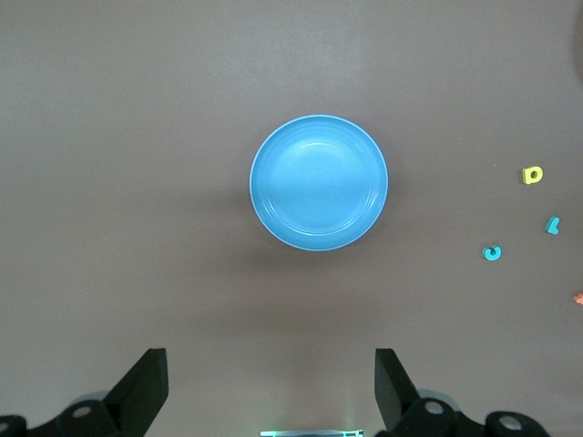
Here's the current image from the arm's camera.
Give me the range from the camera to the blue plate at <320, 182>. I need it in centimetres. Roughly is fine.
Around 52 cm.
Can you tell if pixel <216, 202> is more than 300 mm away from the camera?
Yep
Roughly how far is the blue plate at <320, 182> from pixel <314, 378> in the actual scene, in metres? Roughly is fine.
0.35 m or so.
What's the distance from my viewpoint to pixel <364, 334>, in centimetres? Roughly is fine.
I'd estimate 60 cm.
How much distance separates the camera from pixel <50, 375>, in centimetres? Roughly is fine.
Looks like 62 cm.
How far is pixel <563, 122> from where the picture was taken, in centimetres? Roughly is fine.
Around 50 cm.
